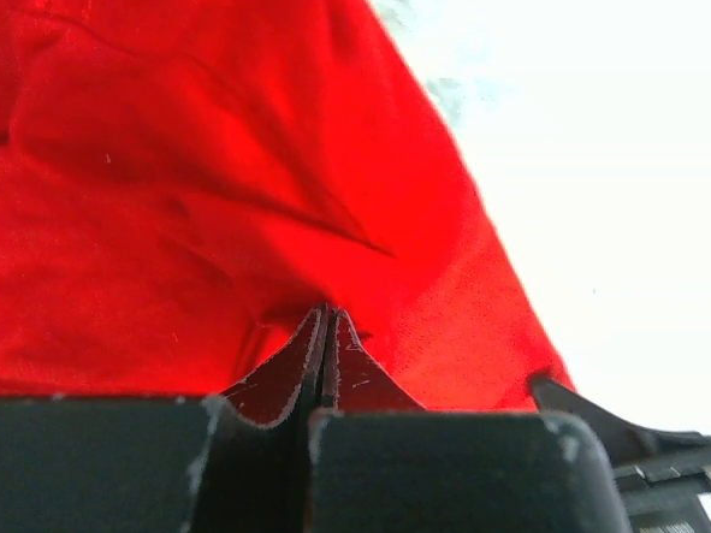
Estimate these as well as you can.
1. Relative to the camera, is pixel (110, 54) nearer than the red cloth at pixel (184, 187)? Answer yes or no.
yes
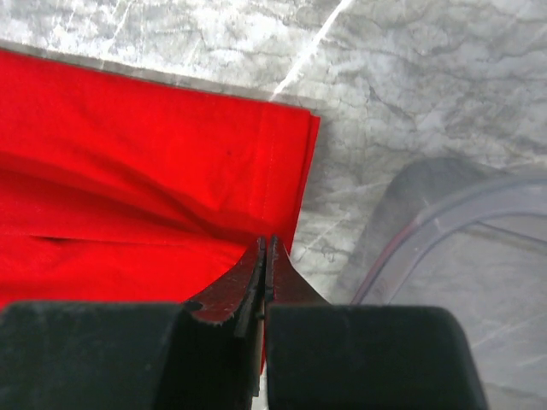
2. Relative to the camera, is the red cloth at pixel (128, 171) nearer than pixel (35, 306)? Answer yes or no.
no
